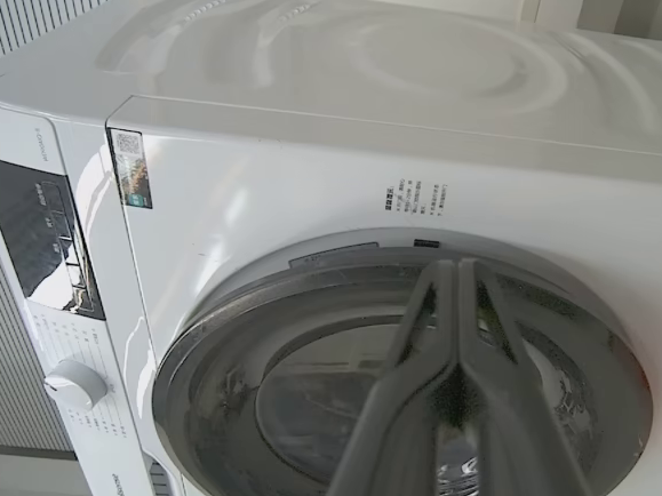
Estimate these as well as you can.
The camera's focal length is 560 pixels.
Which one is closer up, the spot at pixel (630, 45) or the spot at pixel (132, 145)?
the spot at pixel (132, 145)

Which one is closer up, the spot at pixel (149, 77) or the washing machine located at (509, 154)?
the washing machine located at (509, 154)

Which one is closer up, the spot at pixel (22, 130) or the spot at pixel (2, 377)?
the spot at pixel (22, 130)

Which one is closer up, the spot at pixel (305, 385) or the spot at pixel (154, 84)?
the spot at pixel (154, 84)

